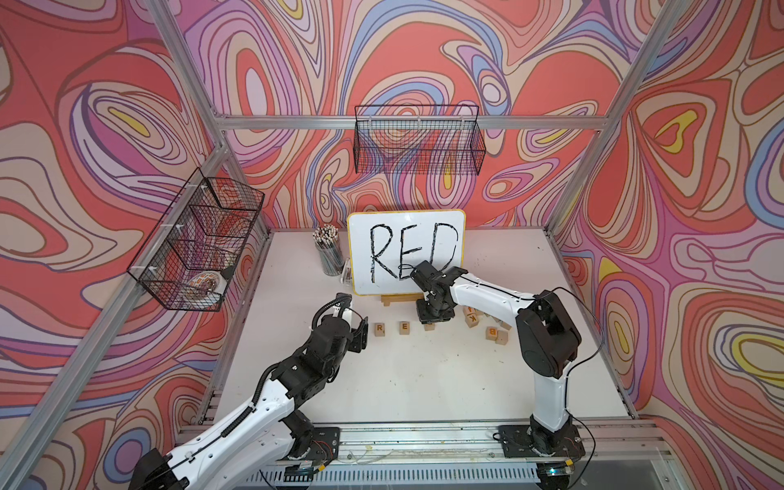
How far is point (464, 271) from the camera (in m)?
0.688
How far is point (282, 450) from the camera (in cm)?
60.8
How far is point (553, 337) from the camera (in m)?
0.528
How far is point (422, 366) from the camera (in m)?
0.880
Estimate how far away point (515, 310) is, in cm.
53.4
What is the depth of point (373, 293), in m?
0.963
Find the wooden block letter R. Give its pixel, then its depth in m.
(379, 329), 0.918 m
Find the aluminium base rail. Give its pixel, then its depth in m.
(315, 455), 0.729 m
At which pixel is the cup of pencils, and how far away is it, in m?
(326, 238), 0.947 m
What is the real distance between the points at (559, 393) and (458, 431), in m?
0.314
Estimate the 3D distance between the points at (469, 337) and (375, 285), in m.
0.336
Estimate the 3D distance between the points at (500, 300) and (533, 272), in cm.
61.2
